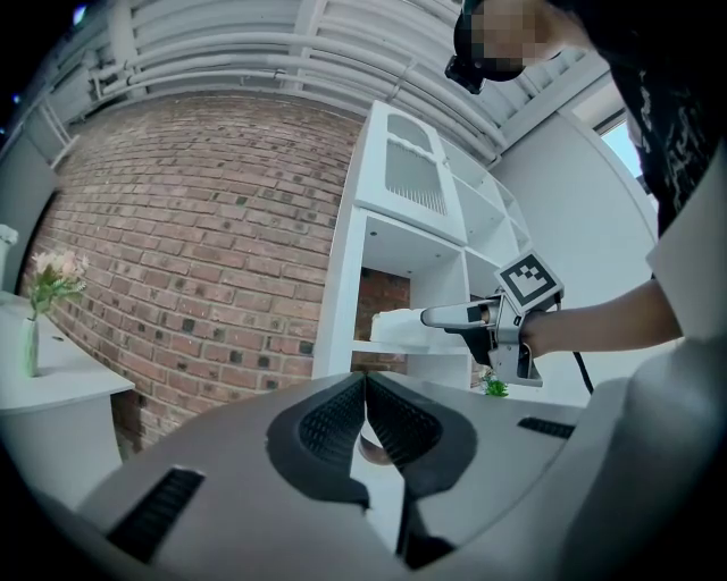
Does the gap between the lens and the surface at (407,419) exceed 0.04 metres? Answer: yes
